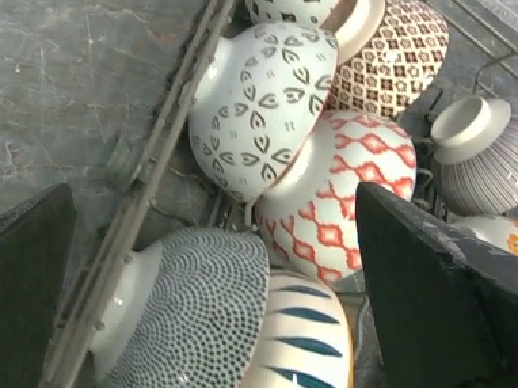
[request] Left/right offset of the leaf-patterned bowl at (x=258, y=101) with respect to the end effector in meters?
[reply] right by 0.023 metres
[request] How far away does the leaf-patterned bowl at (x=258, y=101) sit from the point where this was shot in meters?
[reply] 0.274 metres
